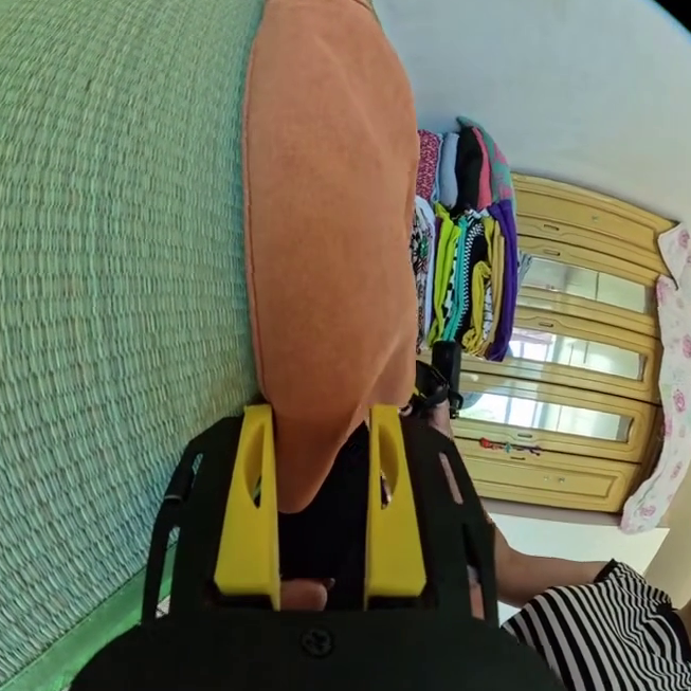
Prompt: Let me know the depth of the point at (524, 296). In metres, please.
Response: The camera is 1.700 metres from the point at (524, 296).

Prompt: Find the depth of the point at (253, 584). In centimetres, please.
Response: The depth is 5.0 centimetres.

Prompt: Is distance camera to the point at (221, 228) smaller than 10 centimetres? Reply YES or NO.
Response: NO.

